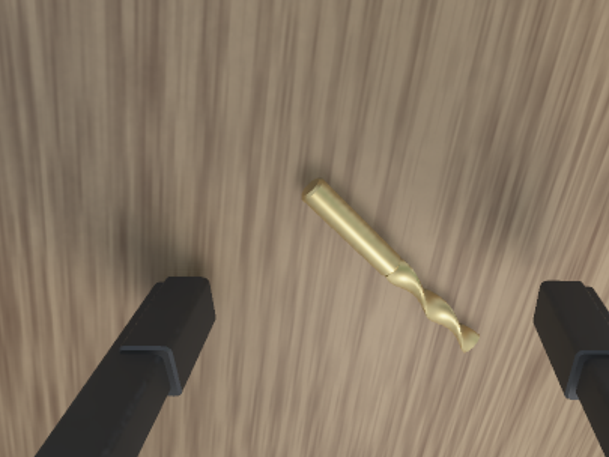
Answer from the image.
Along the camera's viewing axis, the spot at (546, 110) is 3.9 inches out.
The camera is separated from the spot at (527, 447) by 5.8 inches.
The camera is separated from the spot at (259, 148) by 4.0 inches.
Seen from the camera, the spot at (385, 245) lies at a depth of 4.2 inches.
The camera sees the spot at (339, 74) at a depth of 3.7 inches.
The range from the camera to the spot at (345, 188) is 4.2 inches.
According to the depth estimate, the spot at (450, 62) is 3.7 inches from the camera.
